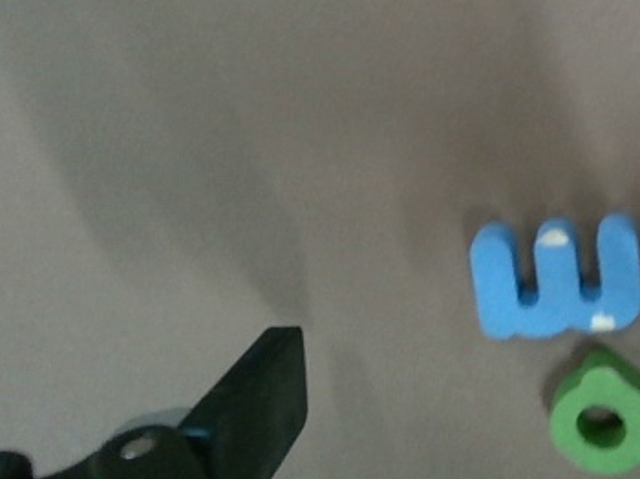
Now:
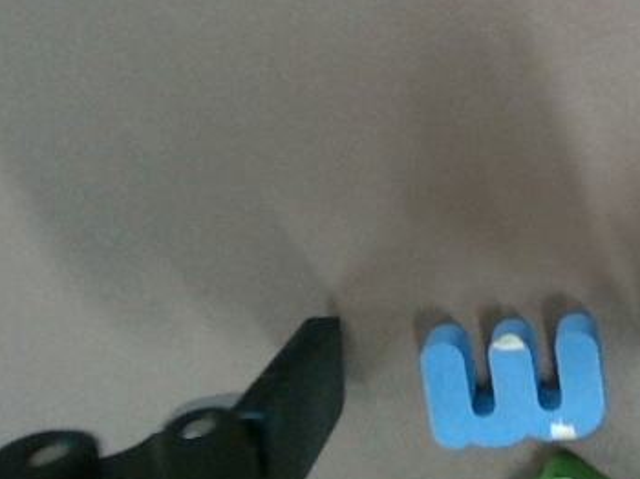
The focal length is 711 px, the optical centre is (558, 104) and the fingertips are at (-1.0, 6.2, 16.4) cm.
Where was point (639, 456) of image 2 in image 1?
out of view
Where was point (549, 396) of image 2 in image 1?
[590, 290]
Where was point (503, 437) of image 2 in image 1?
[547, 328]
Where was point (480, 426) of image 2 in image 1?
[524, 318]
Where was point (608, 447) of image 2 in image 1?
out of view
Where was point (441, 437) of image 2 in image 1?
[488, 328]
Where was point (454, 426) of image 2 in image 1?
[500, 318]
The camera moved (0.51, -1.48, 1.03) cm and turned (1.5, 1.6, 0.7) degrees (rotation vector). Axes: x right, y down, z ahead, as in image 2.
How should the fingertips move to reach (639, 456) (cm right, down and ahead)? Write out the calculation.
In image 1: out of view, so can't triangulate
Depth ~ 15.2 cm
Right of the camera = (x - centre x) * depth / focal length = (639 - 558) * 15.2 / 711 = 1.7 cm
Down from the camera = (y - centre y) * depth / focal length = (456 - 104) * 15.2 / 711 = 7.5 cm
From the fingertips = (right, down, depth) - fingertips = (1.7, 7.5, 15.2) - (-1.0, 6.2, 16.4) = (2.7, 1.3, -1.2) cm
Between the fingers? maybe
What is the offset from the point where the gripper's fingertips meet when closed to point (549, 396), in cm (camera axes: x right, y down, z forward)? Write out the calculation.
In image 1: (590, 290)
Lens distortion: small
Corrected for the turn = (590, 290) rotated by (-1.5, -1.6, -0.7) degrees = (573, 310)
Shift in y = 310 - 396 = -86 px
Pixels from centre = 310 - 104 = 206 px
Depth = (focal length * move down - pixels from centre * move ahead) / shift = (711 * (-1.48) - 206 * 1.03) / (-86) = (-1052.28 - 212.18) / (-86) = -1264.46 / (-86) = 14.7 cm
Right of the camera = (x - centre x) * depth / focal length = (549 - 558) * 14.7 / 711 = -0.2 cm
Down from the camera = (y - centre y) * depth / focal length = (396 - 104) * 14.7 / 711 = 6.0 cm
From the fingertips = (right, down, depth) - fingertips = (-0.2, 6.0, 14.7) - (-1.0, 6.2, 16.4) = (0.8, -0.2, -1.7) cm
Between the fingers? yes
